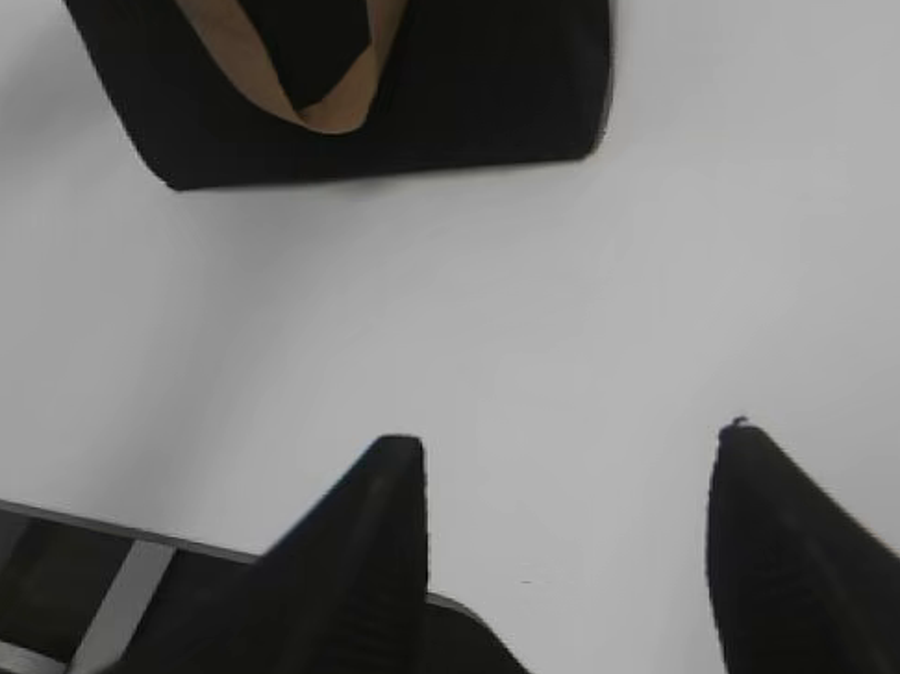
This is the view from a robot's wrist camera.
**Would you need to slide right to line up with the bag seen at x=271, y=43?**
nope

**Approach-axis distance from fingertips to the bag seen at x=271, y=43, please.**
13 inches

